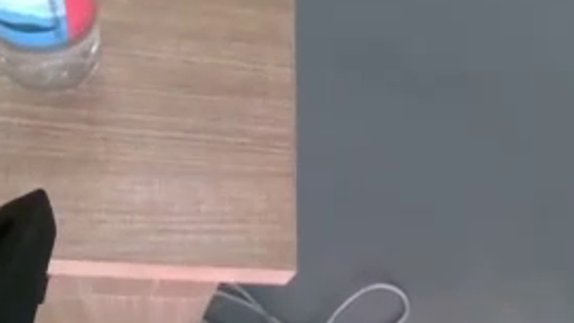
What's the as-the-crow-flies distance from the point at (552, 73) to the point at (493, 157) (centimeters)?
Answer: approximately 24.3 cm
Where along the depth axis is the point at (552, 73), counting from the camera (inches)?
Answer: approximately 56.3 in
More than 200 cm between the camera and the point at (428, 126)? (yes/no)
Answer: no
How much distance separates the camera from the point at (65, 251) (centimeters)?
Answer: approximately 34.6 cm
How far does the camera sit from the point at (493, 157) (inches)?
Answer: approximately 52.4 in
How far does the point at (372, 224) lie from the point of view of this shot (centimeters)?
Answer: approximately 123.2 cm
